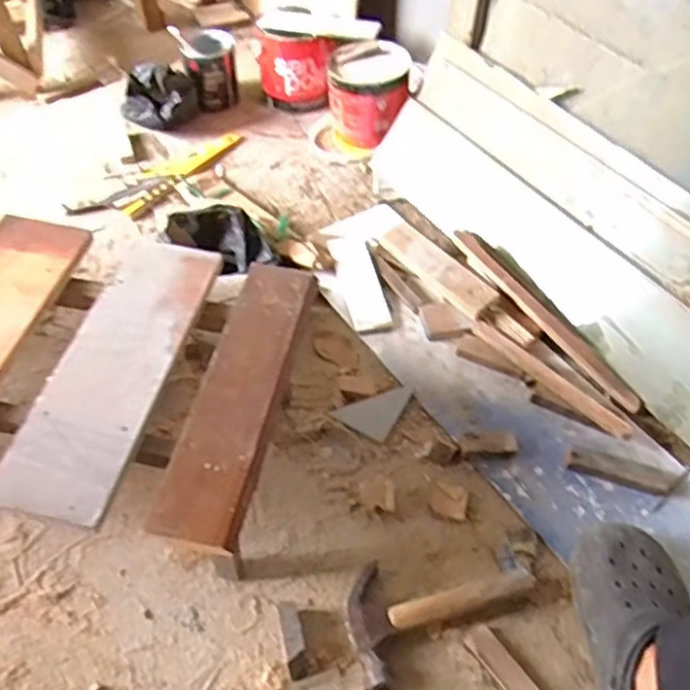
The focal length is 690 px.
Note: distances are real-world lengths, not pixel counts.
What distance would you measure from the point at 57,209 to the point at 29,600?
0.70 metres

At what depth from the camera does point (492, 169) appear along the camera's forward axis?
111.7cm

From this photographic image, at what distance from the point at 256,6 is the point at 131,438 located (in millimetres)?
1359

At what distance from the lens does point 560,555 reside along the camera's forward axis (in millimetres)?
841

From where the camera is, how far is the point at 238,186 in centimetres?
128.0

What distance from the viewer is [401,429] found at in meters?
0.95

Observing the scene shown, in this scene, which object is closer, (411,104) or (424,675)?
(424,675)

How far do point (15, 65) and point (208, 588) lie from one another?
3.893ft

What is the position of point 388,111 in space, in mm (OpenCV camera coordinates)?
(78, -423, 1252)

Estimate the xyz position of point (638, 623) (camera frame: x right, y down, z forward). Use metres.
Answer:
(0.291, 0.275, 0.685)

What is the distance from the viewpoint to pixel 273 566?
2.707 feet

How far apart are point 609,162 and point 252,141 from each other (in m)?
0.69

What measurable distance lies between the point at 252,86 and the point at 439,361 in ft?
2.56

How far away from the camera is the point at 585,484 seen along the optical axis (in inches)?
34.95

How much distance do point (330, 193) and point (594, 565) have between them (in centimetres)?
78.3

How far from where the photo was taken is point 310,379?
1.00 meters

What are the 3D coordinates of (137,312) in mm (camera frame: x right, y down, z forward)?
(-230, -36, 767)

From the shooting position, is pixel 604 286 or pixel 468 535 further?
pixel 604 286

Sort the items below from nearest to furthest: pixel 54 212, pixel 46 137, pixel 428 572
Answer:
pixel 428 572 → pixel 54 212 → pixel 46 137

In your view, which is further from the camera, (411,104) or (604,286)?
(411,104)

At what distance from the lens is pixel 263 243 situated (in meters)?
1.09

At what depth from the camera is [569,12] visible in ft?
3.35

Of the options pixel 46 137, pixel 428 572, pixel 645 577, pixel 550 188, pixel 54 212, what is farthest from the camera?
pixel 46 137
